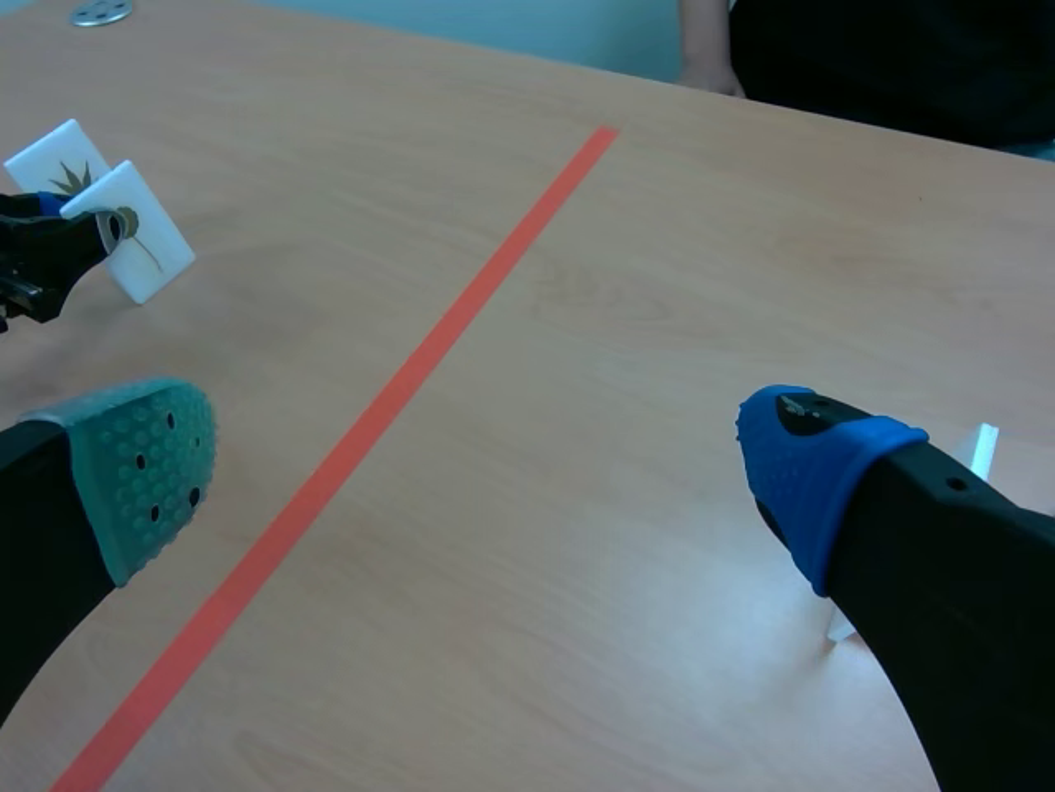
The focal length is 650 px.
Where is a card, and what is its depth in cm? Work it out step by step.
Pixel: (152, 254)
Edges: (92, 184), (170, 280)
Span in pixels = sqrt((170 - 92)^2 + (280 - 184)^2) = 124 px
Real span ≈ 8.7 cm
Depth = focal length * real span / span in pixels = 650 * 8.7 / 124 = 45.6 cm
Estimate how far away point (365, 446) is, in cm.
39.3
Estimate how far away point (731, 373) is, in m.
0.413
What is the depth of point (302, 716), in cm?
30.1
